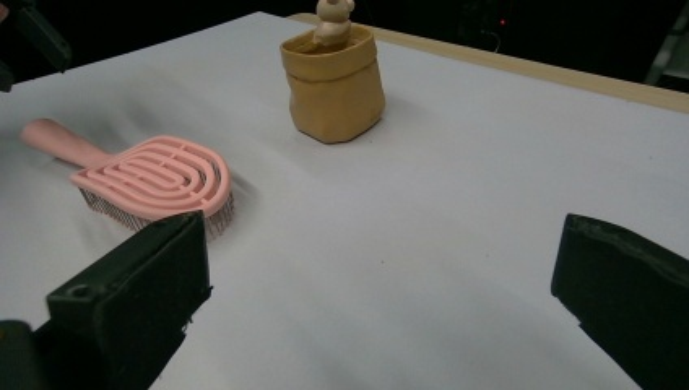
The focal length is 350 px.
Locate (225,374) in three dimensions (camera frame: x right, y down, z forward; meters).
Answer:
(-0.056, 0.085, 0.167)

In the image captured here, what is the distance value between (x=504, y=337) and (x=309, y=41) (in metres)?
0.261

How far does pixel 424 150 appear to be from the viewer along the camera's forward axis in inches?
11.24

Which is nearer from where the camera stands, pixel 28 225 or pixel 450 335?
pixel 450 335

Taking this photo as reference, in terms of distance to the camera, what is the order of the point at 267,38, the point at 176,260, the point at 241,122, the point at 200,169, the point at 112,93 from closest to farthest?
1. the point at 176,260
2. the point at 200,169
3. the point at 241,122
4. the point at 112,93
5. the point at 267,38

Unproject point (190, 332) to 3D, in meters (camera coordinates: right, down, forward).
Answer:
(-0.080, 0.072, 0.184)

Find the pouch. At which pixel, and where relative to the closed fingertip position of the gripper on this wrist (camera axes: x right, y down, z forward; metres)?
(333, 86), offset (-0.016, -0.089, 0.156)

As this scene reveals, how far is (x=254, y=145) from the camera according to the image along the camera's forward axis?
31.1cm

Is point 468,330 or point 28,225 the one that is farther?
point 28,225

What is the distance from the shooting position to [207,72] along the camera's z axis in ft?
1.476

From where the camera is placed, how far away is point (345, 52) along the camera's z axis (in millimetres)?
256

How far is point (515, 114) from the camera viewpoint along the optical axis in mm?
316

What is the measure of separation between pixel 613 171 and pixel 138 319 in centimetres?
29.8

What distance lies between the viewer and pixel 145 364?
2.49 inches

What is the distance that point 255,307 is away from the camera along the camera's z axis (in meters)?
0.192

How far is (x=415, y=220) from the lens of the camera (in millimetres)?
230

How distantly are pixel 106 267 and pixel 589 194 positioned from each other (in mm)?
269

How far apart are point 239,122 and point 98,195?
0.144m
